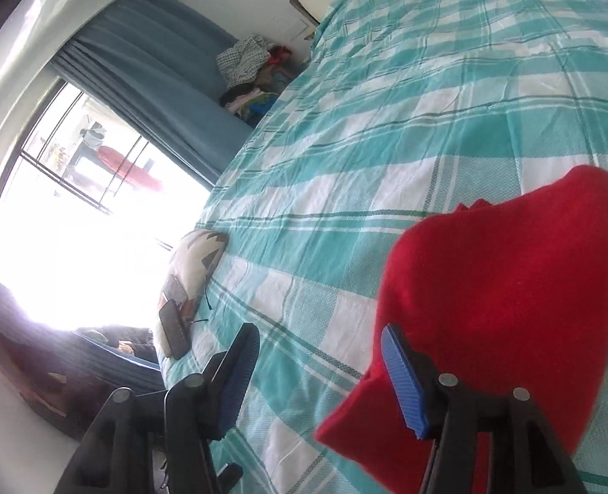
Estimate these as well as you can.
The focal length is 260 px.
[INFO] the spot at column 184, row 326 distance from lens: 617 mm
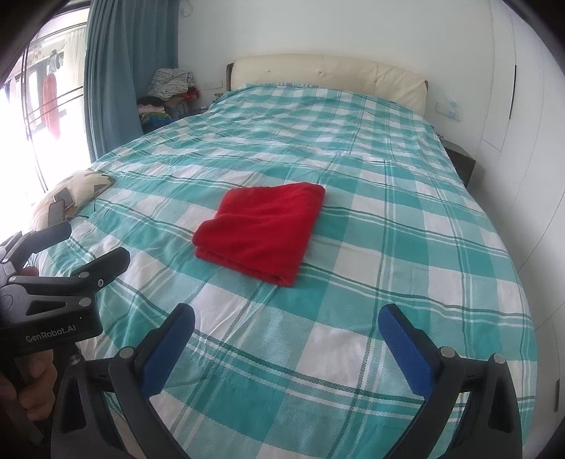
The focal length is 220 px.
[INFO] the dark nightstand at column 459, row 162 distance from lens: 1120 mm
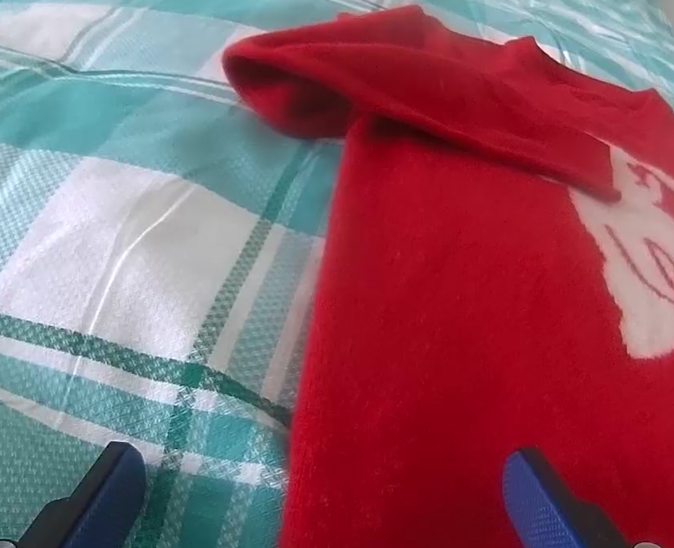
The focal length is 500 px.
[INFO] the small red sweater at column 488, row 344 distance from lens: 146 mm
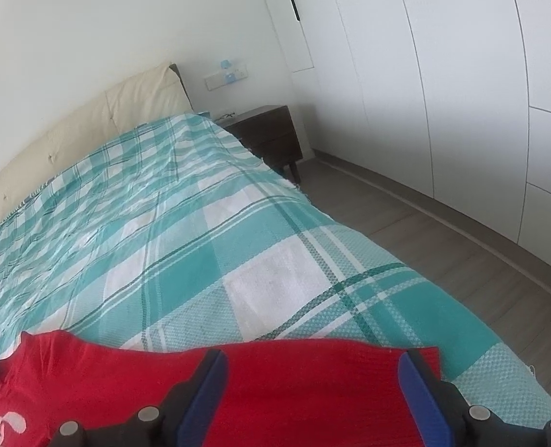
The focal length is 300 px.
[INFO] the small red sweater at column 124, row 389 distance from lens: 197 mm
